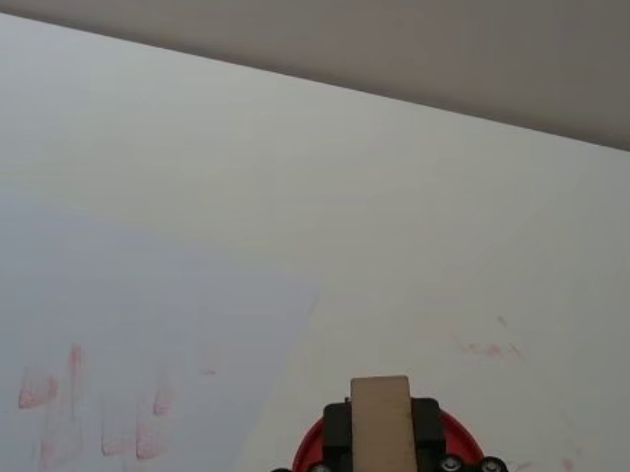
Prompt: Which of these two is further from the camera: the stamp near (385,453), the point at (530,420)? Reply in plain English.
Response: The point at (530,420) is farther.

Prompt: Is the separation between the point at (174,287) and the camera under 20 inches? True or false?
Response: true

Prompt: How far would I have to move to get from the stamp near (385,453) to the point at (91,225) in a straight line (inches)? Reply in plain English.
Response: approx 8 inches

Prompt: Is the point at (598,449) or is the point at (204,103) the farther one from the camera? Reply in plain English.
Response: The point at (204,103), it's more distant.

